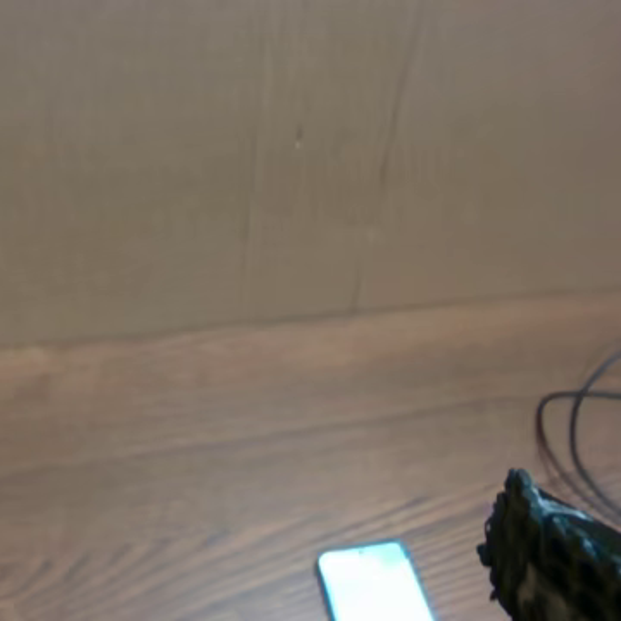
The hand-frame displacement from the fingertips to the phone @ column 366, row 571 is 10.4cm to the right, 31.0cm down and 23.8cm forward.
